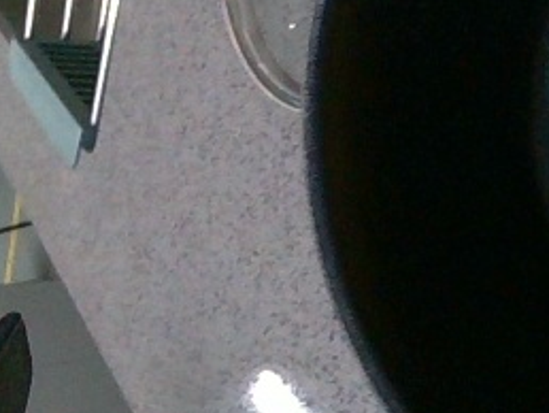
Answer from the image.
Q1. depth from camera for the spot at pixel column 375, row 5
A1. about 21.5 centimeters

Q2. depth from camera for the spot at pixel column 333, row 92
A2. about 21.7 centimeters

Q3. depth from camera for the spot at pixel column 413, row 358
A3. about 20.0 centimeters

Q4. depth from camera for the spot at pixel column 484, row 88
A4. about 23.9 centimeters

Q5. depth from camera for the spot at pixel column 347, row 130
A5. about 22.0 centimeters

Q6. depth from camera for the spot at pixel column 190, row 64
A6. about 45.0 centimeters

